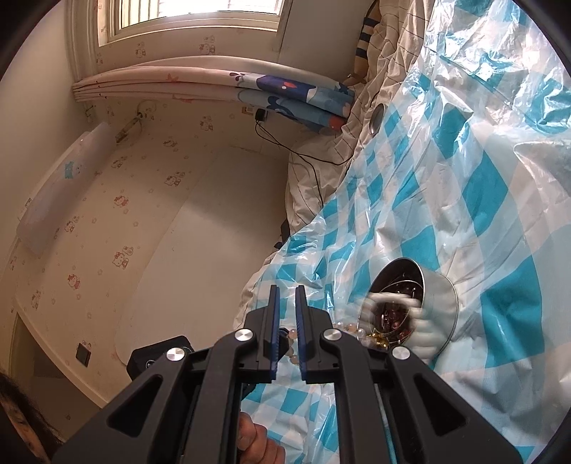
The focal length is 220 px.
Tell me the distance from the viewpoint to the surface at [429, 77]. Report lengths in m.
Approximately 0.25 m.
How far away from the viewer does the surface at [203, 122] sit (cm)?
I'd estimate 117 cm.
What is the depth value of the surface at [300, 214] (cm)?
77 cm from the camera.
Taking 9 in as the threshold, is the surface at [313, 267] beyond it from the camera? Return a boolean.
true
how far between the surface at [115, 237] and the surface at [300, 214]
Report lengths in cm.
Somewhere around 93 cm.
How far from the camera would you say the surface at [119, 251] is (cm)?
It's roughly 84 cm from the lens.
